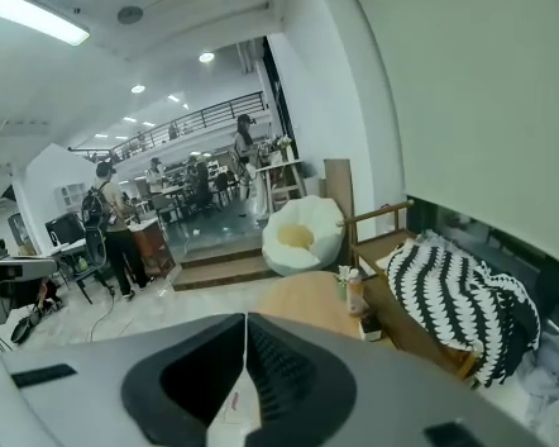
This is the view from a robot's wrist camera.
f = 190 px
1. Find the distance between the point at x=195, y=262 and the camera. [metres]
2.22 metres
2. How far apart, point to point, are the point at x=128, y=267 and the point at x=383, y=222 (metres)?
2.97 metres
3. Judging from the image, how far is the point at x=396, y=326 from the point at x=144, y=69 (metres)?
3.29 metres
